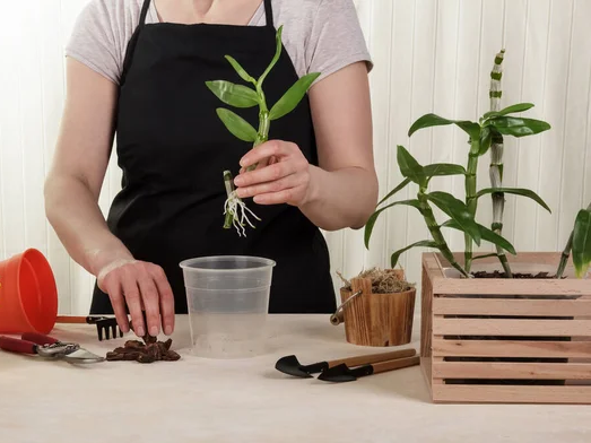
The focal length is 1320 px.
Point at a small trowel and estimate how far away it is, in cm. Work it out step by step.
Pixel: (326, 365)
Edges: (276, 368), (416, 352)
Size in the image = √((416 - 276)² + (368 - 352)²) = 141 px
Real size ≈ 19.0 cm
Depth = focal length × real size / size in the image = 1320 × 19.0 / 141 = 177.9 cm
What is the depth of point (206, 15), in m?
2.43
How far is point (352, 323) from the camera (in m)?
1.94
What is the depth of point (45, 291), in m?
2.03
